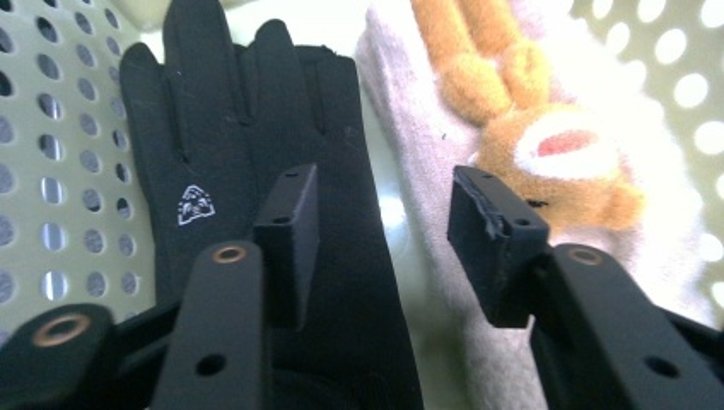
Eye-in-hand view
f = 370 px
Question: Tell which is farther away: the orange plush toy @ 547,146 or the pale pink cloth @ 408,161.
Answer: The pale pink cloth.

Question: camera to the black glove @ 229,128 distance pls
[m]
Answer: 0.137 metres.

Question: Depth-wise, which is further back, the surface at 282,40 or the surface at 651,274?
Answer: The surface at 282,40.

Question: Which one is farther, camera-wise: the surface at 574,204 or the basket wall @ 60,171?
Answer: The basket wall @ 60,171.

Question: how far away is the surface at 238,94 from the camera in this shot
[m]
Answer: 0.141 metres.

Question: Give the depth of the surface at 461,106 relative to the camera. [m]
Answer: 0.124 metres.

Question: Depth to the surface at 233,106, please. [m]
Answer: 0.140 metres.

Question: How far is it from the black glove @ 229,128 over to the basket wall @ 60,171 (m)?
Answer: 0.057 metres.

